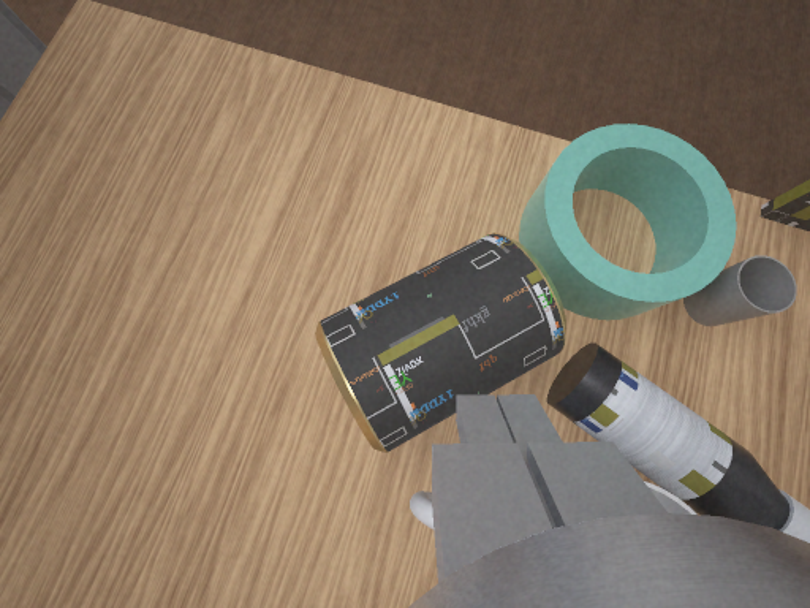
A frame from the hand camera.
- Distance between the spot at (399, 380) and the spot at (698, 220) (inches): 7.8
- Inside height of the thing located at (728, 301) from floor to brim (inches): 1.7
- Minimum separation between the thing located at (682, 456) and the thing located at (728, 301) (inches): 2.4
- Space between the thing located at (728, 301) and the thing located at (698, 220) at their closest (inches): 0.3
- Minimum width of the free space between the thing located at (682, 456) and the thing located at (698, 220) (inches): 0.8
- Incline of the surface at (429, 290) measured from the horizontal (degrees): 32
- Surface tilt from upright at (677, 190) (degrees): 0
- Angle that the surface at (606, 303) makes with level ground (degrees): 90
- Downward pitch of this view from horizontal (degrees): 76
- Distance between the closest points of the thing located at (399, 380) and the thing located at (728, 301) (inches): 4.0
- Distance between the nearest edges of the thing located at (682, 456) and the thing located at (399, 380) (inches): 0.6
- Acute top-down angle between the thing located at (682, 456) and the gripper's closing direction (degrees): 38
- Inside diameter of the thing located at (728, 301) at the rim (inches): 1.2
